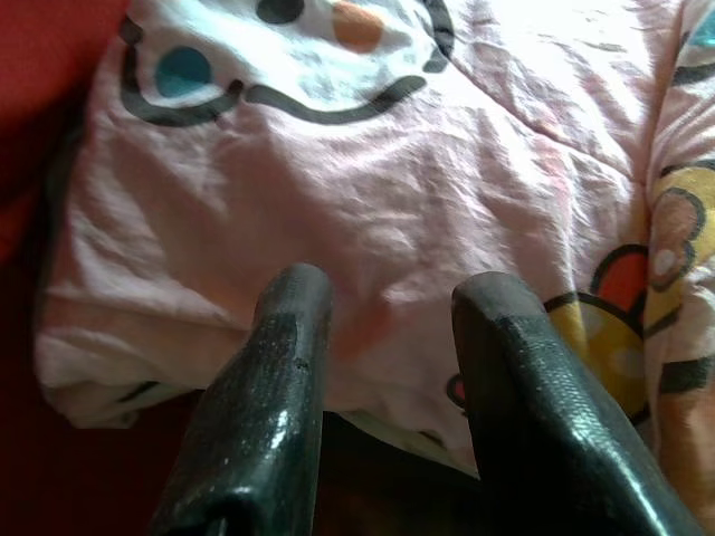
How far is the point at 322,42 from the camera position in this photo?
0.216m

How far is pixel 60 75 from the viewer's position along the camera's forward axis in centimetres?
21.3

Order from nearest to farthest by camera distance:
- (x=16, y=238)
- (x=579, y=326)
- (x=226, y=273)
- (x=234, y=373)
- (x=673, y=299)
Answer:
(x=234, y=373)
(x=673, y=299)
(x=579, y=326)
(x=226, y=273)
(x=16, y=238)

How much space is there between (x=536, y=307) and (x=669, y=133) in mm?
157

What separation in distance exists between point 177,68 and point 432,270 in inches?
5.83

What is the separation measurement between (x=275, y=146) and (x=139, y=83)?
0.249ft

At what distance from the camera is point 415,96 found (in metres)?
0.208

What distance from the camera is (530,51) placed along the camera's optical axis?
0.228 m

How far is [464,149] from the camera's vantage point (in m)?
0.195

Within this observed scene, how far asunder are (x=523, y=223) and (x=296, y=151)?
99 mm

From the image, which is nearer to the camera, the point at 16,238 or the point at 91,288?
the point at 91,288

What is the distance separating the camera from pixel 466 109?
206 mm

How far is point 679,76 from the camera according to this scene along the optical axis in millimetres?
197

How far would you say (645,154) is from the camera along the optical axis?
200mm

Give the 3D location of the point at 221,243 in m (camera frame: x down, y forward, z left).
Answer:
(-0.010, 0.196, 0.059)

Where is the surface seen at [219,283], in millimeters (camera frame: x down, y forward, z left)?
(7, 200, 61)

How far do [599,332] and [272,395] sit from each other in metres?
0.168

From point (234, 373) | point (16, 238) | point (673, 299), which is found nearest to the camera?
point (234, 373)

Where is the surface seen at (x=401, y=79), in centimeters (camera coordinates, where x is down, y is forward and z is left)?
(-8.9, 21.2, -2.1)

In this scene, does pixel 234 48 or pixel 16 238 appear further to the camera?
pixel 16 238

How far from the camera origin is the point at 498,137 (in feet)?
0.652

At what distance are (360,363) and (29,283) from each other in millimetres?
181

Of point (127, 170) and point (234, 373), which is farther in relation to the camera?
point (127, 170)
